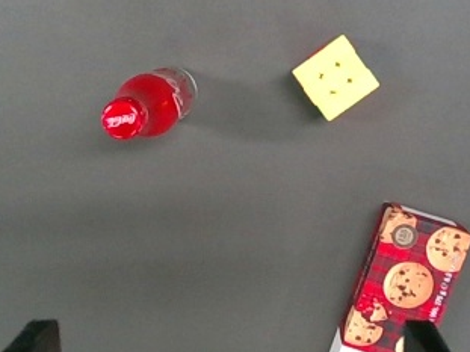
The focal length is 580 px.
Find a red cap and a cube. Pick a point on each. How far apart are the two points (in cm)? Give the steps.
Red cap: at (123, 118), depth ~ 39.6 cm
Cube: at (334, 77), depth ~ 51.5 cm
Gap in the image plane ~ 16.3 cm
Depth gap = 51.5 - 39.6 = 11.9 cm
Distance = sqrt(gap in the image plane**2 + depth gap**2) = sqrt(16.3**2 + 11.9**2) = 20.2 cm
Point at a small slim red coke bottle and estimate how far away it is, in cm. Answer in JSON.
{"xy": [156, 98], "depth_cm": 43.3}
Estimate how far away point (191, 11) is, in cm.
56.4
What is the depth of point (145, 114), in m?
0.409
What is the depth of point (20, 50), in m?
0.575
